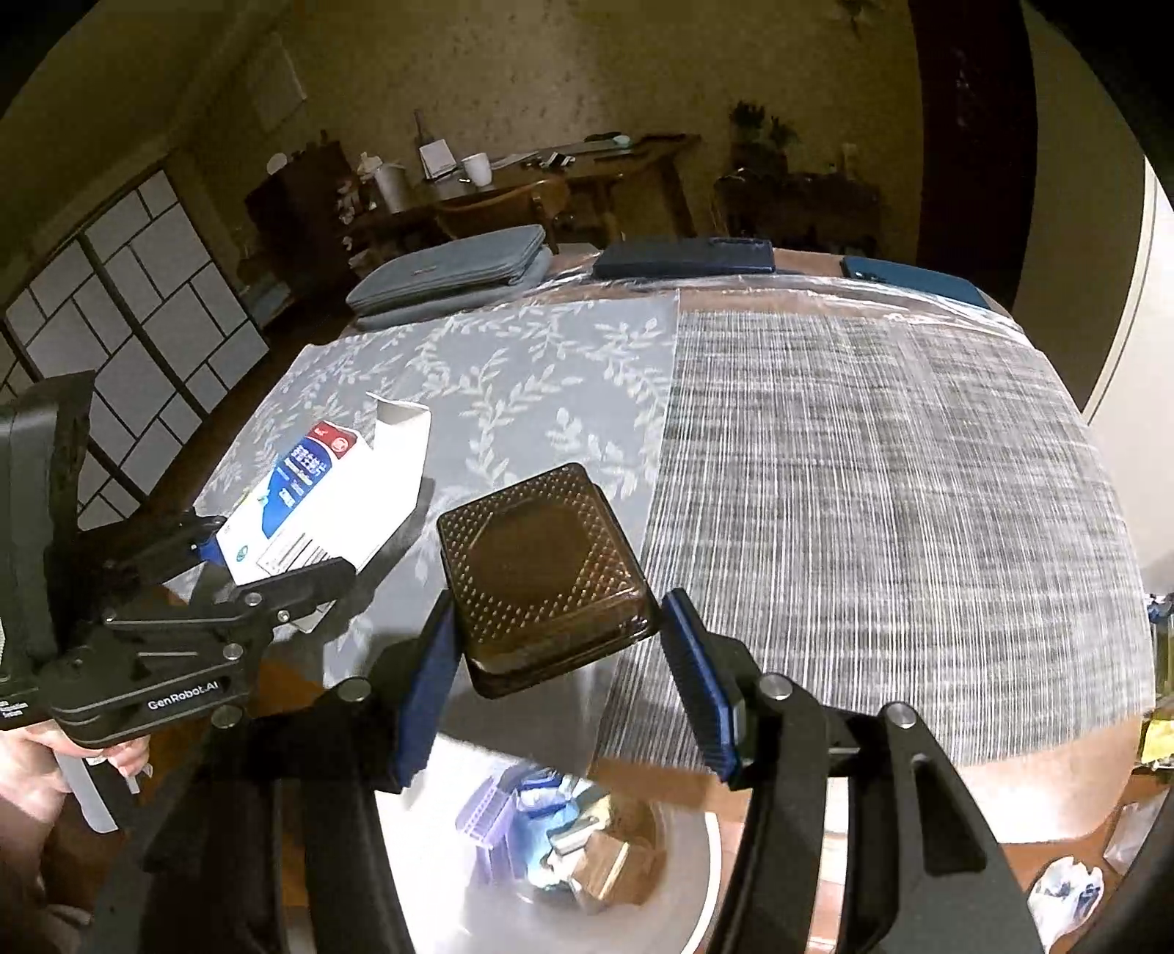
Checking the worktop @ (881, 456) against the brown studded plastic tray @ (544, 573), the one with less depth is the brown studded plastic tray.
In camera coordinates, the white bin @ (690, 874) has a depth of 4.3 inches.
